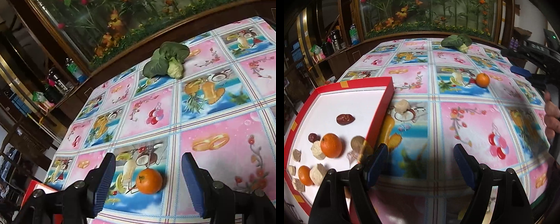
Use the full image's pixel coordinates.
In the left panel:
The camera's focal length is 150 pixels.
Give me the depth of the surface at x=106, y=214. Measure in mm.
191 mm
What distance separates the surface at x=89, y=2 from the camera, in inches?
39.7 in
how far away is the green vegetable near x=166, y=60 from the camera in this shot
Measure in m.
0.344 m
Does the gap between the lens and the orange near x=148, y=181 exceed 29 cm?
no
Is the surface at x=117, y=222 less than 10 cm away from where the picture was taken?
no
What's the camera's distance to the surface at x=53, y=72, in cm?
167.8 cm
